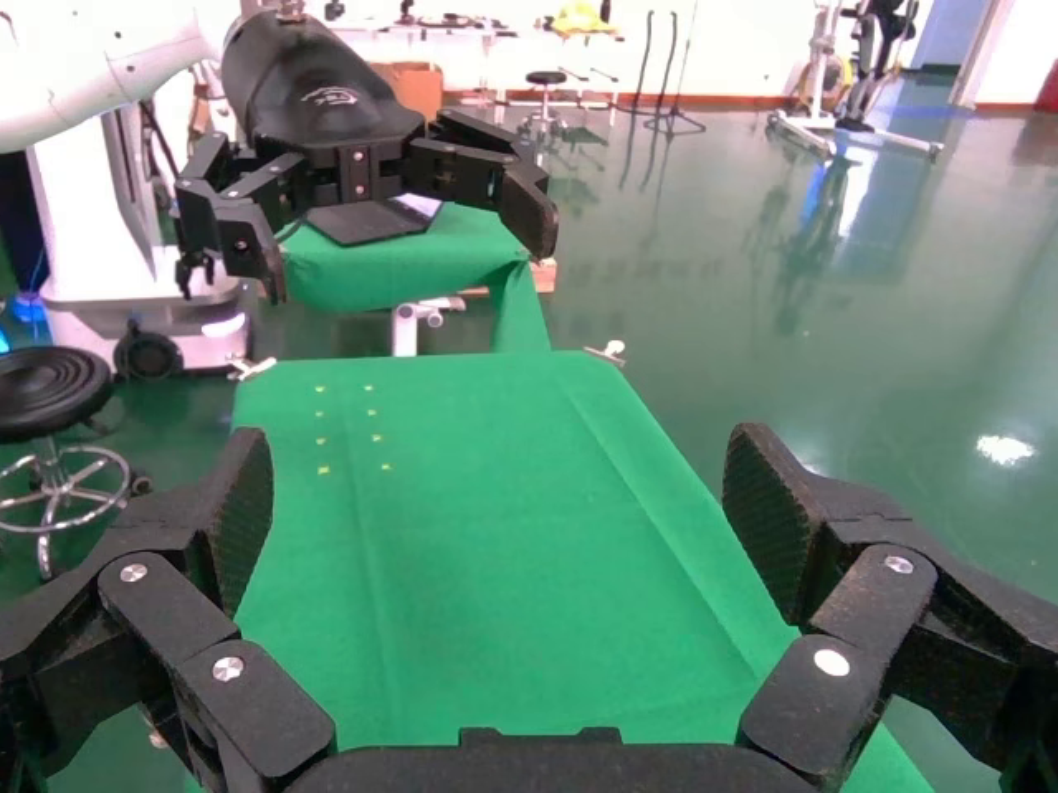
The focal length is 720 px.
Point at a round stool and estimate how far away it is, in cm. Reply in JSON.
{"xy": [28, 392], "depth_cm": 129.9}
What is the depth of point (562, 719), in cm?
58.4
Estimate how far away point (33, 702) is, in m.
0.09
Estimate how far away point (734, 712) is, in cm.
58.6
